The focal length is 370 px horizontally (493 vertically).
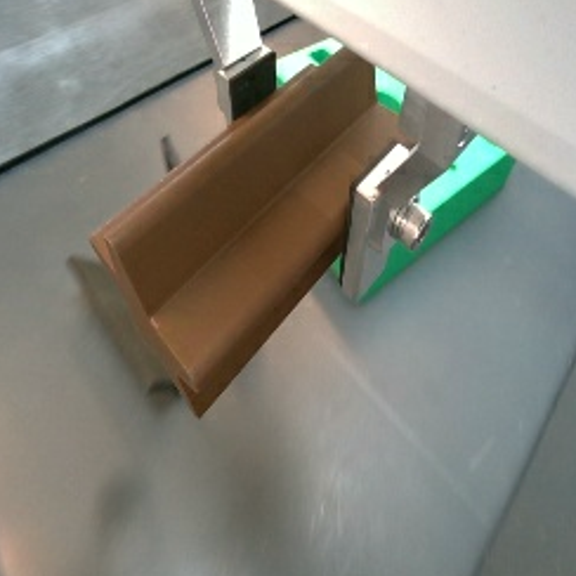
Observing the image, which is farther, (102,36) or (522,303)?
(102,36)

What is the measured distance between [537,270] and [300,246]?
339 millimetres

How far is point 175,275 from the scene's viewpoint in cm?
11.2

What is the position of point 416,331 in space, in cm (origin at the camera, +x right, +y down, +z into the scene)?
(11.2, 2.9, 32.2)

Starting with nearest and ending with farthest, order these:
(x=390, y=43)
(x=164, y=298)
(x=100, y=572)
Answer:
(x=390, y=43) < (x=164, y=298) < (x=100, y=572)

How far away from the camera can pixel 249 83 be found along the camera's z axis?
142 millimetres

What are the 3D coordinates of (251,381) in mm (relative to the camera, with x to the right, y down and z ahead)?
(-29, 55, 292)

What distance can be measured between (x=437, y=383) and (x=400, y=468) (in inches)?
2.58

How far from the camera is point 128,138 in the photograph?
427 mm

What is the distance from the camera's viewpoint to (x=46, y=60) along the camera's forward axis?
0.407 meters

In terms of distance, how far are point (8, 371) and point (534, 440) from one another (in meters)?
0.411

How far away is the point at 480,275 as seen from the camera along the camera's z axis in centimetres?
35.5

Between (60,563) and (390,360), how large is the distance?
25.6 cm

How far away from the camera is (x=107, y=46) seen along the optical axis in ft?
1.440

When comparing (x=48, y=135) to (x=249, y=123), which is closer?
(x=249, y=123)

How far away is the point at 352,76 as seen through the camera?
0.144 metres

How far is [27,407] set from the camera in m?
0.274

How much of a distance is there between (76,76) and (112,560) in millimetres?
391

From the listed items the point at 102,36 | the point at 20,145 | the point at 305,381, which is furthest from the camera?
the point at 102,36

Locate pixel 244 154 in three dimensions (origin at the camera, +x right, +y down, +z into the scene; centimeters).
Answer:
(-1.4, -3.3, 12.1)

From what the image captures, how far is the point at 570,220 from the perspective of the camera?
0.396 meters

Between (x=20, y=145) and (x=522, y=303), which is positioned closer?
(x=522, y=303)

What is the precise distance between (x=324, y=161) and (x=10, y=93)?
16.38 inches
